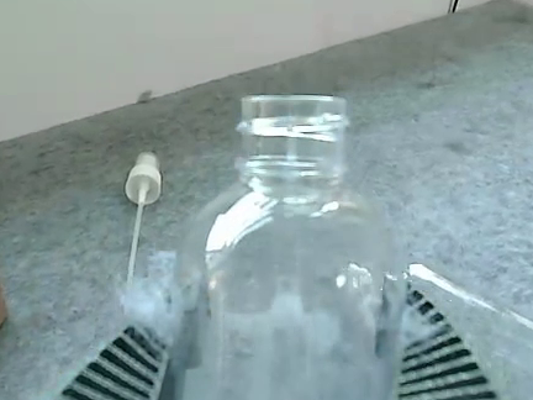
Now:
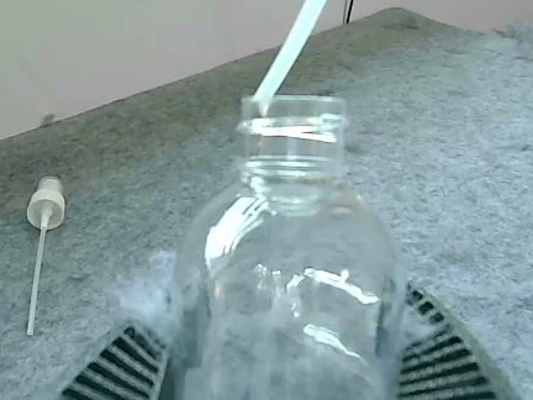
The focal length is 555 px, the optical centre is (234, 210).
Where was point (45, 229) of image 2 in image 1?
[142, 204]
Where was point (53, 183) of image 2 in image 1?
[151, 159]
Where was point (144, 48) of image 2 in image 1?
[244, 30]
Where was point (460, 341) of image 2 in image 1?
on the gripper
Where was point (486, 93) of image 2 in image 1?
out of view
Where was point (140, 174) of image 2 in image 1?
[233, 157]
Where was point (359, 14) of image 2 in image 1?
[467, 3]
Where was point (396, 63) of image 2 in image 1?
[506, 58]
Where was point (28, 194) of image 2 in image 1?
[126, 168]
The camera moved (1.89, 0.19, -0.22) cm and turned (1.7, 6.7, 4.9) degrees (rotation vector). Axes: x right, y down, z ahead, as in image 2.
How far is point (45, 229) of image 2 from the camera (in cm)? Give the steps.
Match in image 1: (142, 204)
Lens distortion: small
Without the rotation = (142, 204) rotated by (-1.7, -6.7, -4.9) degrees = (74, 231)
Disparity in x = 74 - 45 = 29 px
Pixels from centre = 74 - 234 = -160 px
Depth = (focal length * move right - pixels from centre * move ahead) / disparity = (555 * 1.89 - (-160) * (-0.22)) / 29 = (1048.95 - 35.2) / 29 = 1013.75 / 29 = 35.0 cm
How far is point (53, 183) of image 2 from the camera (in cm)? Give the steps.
Match in image 1: (151, 159)
Lens distortion: small
Without the rotation = (151, 159) rotated by (-1.7, -6.7, -4.9) degrees = (80, 185)
Disparity in x = 80 - 53 = 27 px
Pixels from centre = 80 - 234 = -154 px
Depth = (focal length * move right - pixels from centre * move ahead) / disparity = (555 * 1.89 - (-154) * (-0.22)) / 27 = (1048.95 - 33.88) / 27 = 1015.07 / 27 = 37.6 cm
